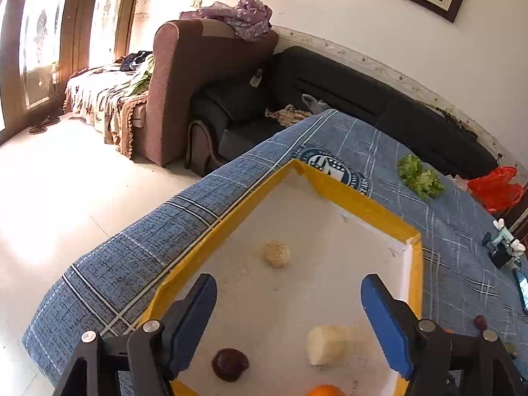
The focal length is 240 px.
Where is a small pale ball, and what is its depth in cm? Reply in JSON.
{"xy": [276, 254], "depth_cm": 24.4}
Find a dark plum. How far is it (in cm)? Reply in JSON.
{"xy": [231, 364], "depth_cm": 14.6}
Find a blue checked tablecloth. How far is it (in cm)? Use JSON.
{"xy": [136, 255], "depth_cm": 19.1}
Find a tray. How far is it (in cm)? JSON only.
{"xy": [353, 201], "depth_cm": 34.0}
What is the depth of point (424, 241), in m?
0.374
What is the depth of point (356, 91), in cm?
133.8
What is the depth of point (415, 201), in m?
0.451
